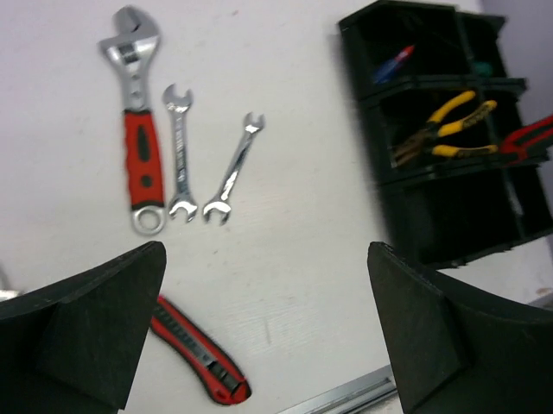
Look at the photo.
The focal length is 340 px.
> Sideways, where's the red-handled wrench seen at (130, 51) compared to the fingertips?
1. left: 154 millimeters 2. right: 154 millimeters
1.
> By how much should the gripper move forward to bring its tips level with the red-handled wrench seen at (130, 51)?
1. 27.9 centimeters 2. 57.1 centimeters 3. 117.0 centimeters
1.
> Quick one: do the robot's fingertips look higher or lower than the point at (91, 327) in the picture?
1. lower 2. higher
2.
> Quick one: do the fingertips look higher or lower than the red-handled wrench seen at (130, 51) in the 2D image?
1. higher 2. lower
2.
